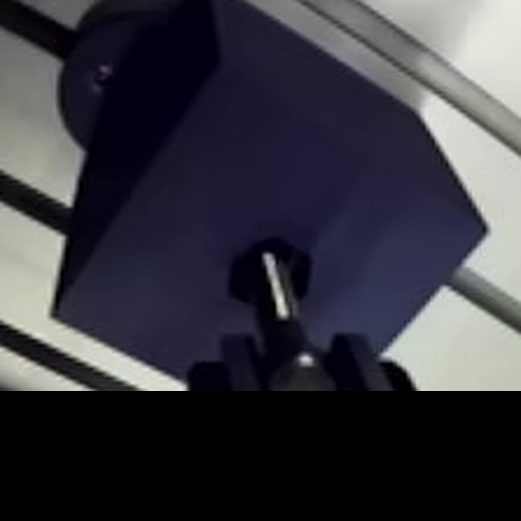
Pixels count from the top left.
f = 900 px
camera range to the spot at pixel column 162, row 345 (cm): 20.9
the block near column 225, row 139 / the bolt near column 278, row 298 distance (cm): 3.5
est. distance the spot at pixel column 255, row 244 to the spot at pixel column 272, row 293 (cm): 1.3
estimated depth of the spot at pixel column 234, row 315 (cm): 20.7
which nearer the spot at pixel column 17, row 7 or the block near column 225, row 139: block near column 225, row 139
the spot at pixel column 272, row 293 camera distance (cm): 19.2
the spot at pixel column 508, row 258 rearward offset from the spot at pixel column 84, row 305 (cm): 8.9
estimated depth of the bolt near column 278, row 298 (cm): 19.1
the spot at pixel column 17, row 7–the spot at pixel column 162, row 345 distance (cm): 10.7
